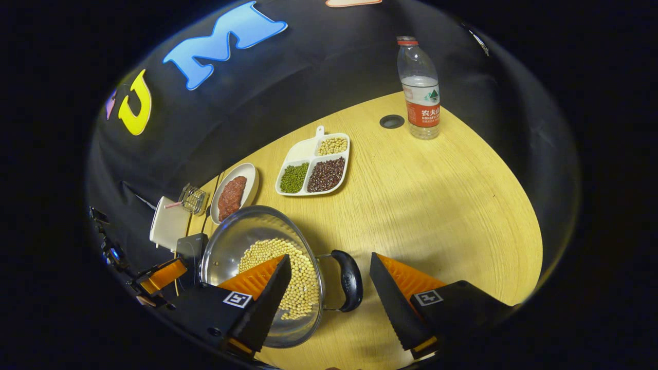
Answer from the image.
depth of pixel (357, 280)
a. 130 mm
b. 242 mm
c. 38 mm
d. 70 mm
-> a.
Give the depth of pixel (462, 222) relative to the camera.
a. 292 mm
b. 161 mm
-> b.
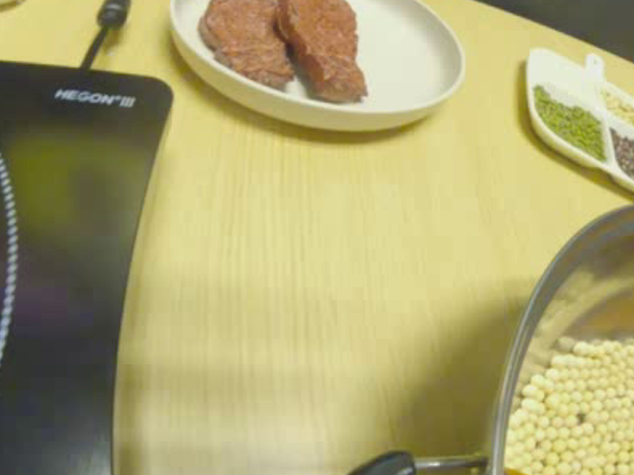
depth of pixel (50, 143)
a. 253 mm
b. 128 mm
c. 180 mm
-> c.
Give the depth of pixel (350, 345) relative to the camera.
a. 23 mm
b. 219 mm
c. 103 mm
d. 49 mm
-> b.
